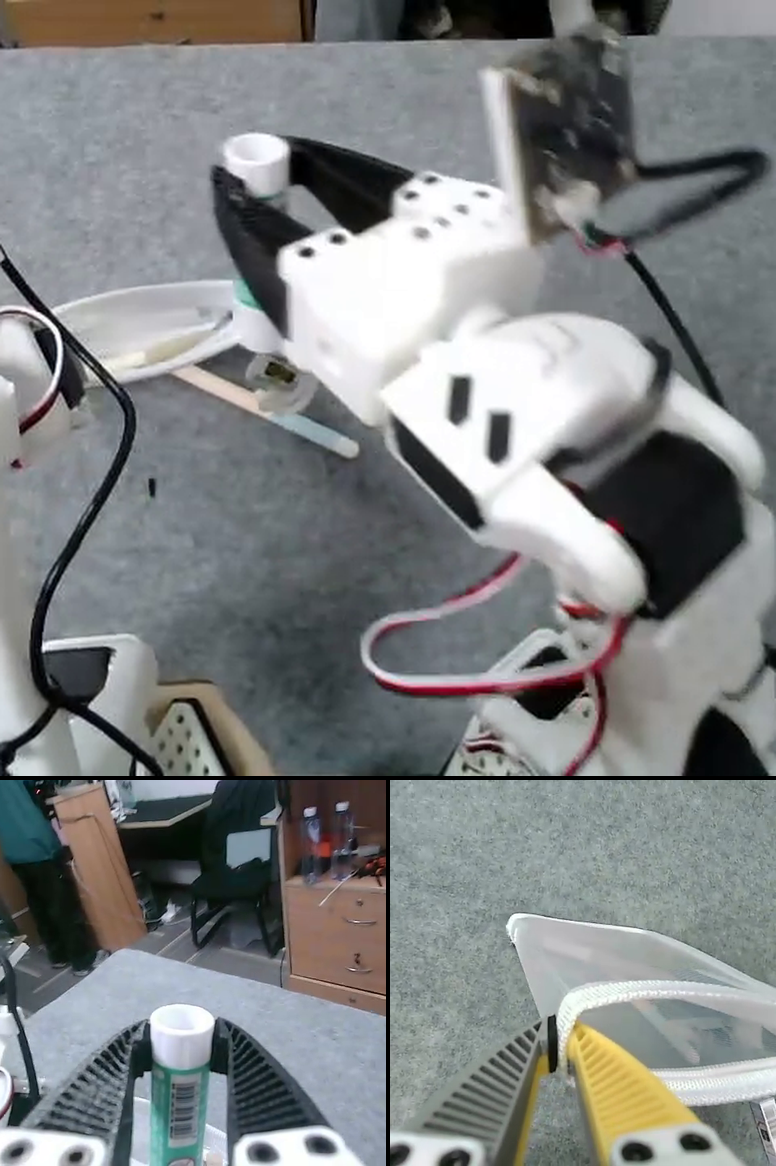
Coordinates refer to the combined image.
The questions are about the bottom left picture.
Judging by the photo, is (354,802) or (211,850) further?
(211,850)

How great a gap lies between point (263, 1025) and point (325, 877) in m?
0.899

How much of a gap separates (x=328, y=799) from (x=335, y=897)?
0.329 m

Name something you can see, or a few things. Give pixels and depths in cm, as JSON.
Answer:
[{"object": "green glue stick", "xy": [177, 1103], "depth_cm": 12.4}]

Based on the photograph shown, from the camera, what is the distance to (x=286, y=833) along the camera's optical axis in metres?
1.276

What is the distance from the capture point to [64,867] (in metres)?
1.924

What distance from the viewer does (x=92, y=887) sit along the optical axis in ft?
6.729

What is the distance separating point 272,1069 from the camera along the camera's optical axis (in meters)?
0.099

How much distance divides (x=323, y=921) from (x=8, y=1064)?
107.9 centimetres

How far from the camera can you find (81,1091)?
9.1cm

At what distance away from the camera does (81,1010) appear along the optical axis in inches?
26.81

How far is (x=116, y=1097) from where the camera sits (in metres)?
0.091

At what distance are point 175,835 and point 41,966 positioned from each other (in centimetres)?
122.4

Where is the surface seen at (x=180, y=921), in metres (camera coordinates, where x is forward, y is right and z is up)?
(2.421, -0.083, 0.340)

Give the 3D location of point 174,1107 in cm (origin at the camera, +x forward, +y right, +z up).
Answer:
(12.4, -0.6, -4.6)

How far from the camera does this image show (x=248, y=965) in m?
1.881

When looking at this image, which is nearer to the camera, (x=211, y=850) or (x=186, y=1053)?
(x=186, y=1053)

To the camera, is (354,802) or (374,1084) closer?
(374,1084)
